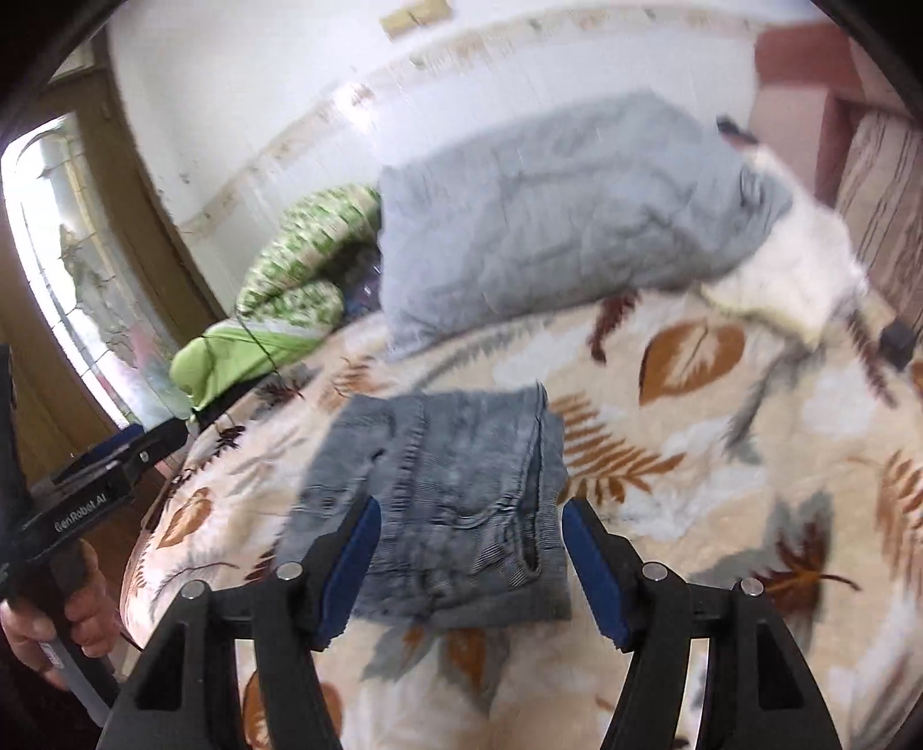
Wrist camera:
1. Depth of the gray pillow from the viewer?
Close to 38.3cm.
